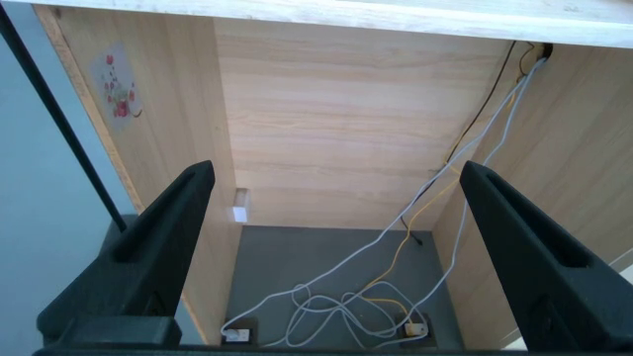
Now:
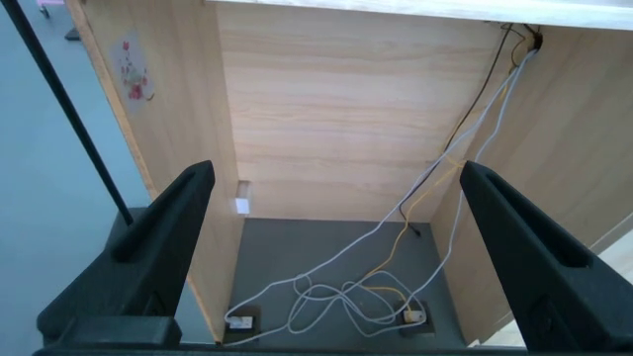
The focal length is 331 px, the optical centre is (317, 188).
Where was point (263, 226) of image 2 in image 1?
[261, 235]
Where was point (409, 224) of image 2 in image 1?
[411, 233]
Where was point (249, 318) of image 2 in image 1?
[246, 331]
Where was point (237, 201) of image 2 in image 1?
[234, 209]
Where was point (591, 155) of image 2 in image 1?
[605, 171]
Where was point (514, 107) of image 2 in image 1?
[522, 117]
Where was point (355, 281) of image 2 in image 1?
[355, 292]
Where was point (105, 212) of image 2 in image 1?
[99, 219]
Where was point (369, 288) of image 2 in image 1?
[370, 299]
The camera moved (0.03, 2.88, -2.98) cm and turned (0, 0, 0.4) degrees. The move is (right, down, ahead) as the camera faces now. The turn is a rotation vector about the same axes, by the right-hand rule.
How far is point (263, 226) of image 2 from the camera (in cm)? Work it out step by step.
Same point in image 1: (261, 235)
Lens distortion: small
Corrected for the turn = (261, 235) rotated by (0, 0, -0.4) degrees = (261, 235)
Disparity in y = 235 - 226 = 9 px, too small to triangulate
Estimated depth ≈ 127.6 cm
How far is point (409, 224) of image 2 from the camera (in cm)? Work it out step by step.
Same point in image 1: (411, 233)
Lens distortion: small
Corrected for the turn = (411, 233) rotated by (0, 0, -0.4) degrees = (411, 232)
Disparity in y = 232 - 224 = 8 px, too small to triangulate
Estimated depth ≈ 132.6 cm
